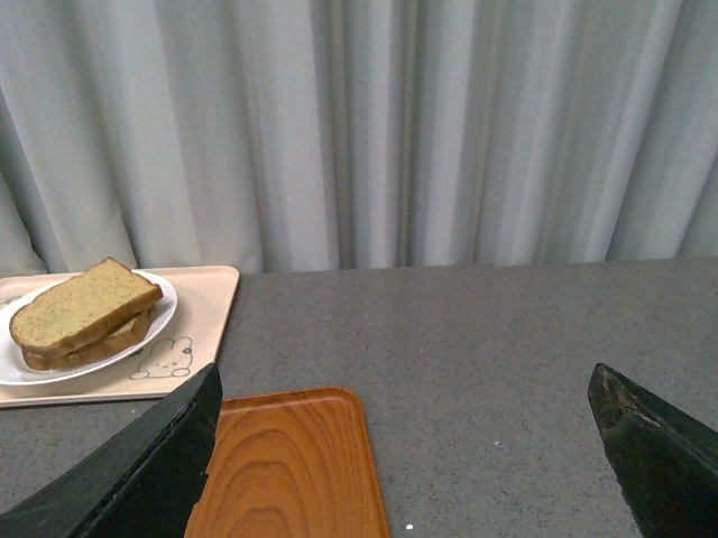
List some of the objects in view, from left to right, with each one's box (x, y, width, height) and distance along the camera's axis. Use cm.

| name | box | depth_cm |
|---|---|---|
| white plate | [0, 270, 177, 117] | 51.4 |
| beige tray | [0, 266, 240, 142] | 56.1 |
| gray curtain | [0, 0, 718, 276] | 61.6 |
| bread slice | [9, 258, 154, 102] | 49.6 |
| bread slice | [22, 310, 129, 61] | 51.3 |
| brown wooden board | [185, 387, 204, 151] | 40.3 |

